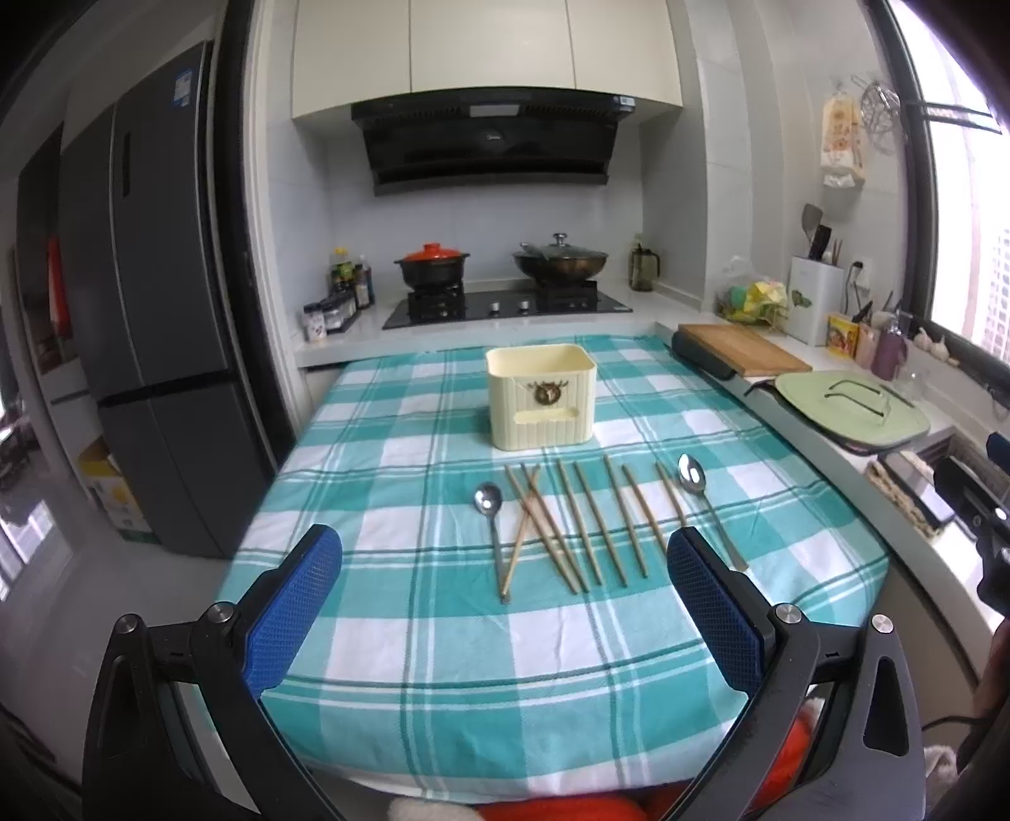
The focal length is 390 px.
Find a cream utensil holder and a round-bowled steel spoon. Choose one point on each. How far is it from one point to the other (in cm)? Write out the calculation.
Cream utensil holder: at (541, 389), depth: about 54.6 cm
Round-bowled steel spoon: at (689, 468), depth: about 48.6 cm
Offset in the image plane: about 22.7 cm
Depth offset = 54.6 - 48.6 = 6.0 cm
Total distance = sqrt(offset in the image plane^2 + depth offset^2) = sqrt(22.7^2 + 6.0^2) = 23.5 cm
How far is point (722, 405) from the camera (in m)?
0.68
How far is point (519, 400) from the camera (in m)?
0.55
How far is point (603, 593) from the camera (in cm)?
35.2
